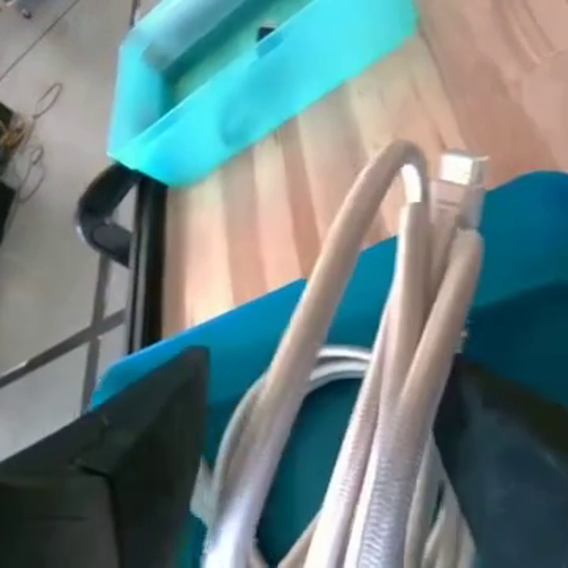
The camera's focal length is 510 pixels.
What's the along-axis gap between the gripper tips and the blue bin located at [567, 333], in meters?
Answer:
0.100 m
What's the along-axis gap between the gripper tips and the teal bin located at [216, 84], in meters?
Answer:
0.289 m
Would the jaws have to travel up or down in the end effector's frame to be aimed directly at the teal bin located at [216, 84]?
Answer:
up
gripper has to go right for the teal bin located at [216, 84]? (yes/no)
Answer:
no
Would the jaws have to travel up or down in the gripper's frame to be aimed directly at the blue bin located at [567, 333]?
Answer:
down
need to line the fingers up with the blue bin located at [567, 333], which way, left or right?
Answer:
right
